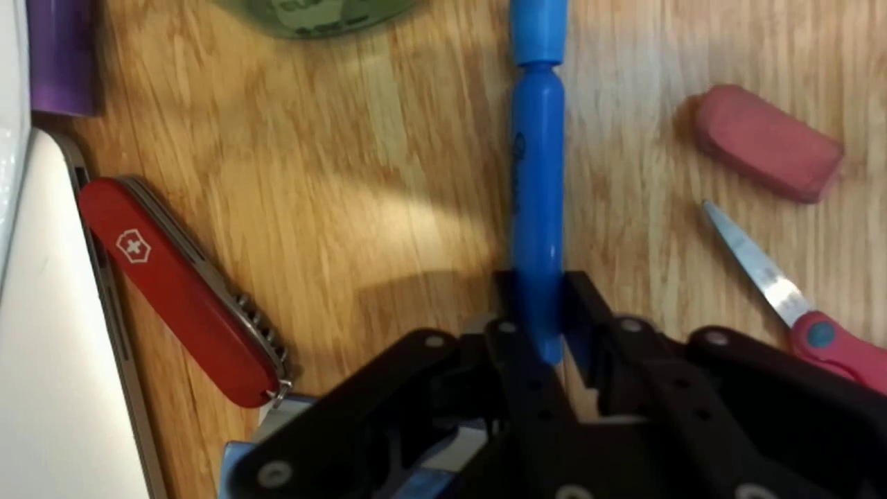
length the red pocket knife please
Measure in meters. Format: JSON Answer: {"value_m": 0.091}
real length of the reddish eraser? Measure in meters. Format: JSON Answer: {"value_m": 0.051}
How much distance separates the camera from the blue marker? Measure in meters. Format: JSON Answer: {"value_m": 0.162}
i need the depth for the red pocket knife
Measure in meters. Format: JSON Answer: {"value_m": 0.164}
